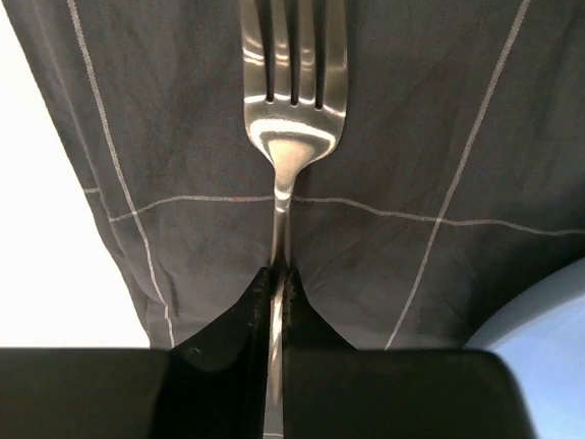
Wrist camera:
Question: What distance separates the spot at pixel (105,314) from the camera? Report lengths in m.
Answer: That's 0.200 m.

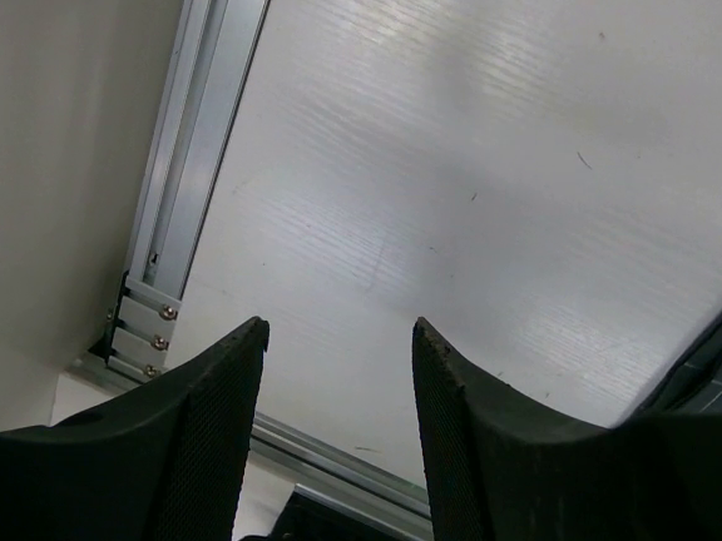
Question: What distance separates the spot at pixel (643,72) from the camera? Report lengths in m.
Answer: That's 0.225 m.

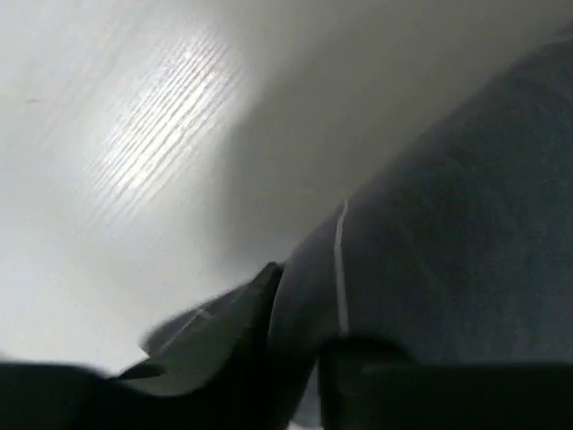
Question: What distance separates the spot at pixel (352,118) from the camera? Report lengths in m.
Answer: That's 0.247 m.

